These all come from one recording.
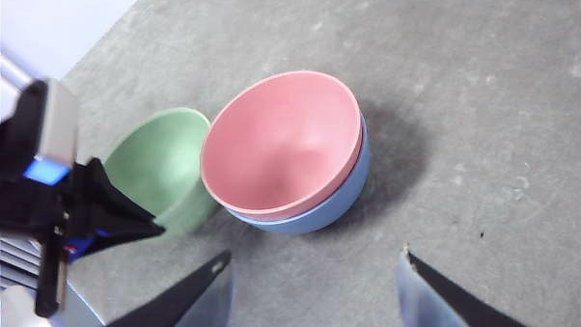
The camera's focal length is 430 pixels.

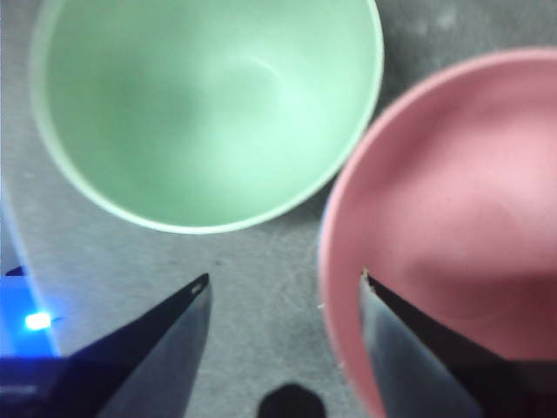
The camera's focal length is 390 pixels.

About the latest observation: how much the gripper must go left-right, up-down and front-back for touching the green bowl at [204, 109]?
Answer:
The fingertips need to go 4.7 centimetres left, 4.3 centimetres up and 12.1 centimetres forward.
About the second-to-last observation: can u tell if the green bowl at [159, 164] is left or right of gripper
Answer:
Left for the green bowl at [159, 164].
